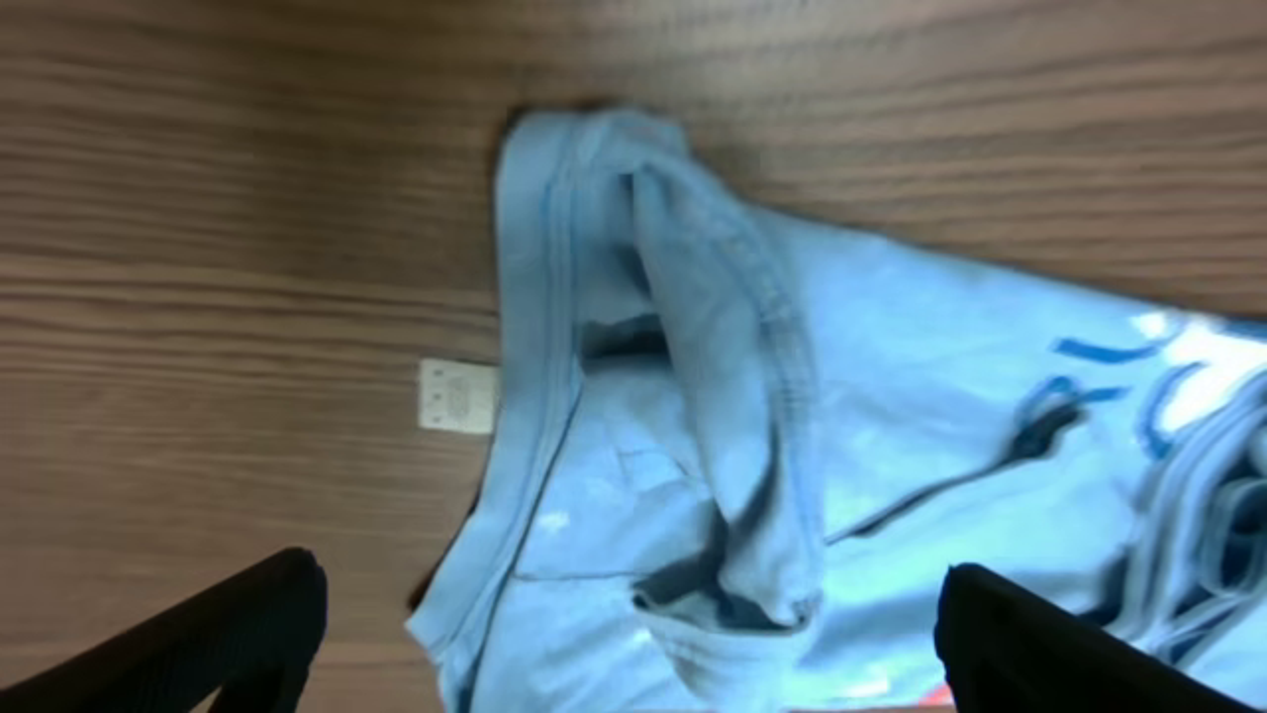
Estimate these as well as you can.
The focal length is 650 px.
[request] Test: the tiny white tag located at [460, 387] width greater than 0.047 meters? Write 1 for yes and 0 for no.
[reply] 0
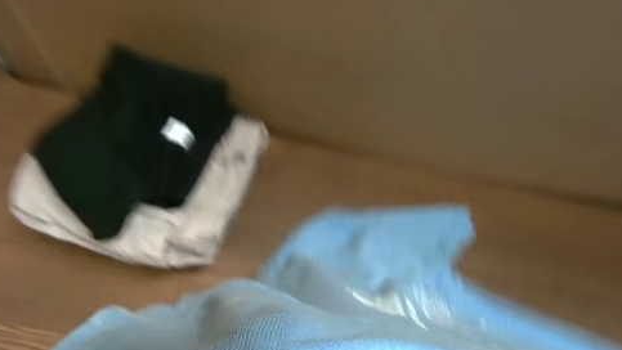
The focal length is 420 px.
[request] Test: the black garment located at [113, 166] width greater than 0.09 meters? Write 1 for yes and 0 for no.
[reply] 1
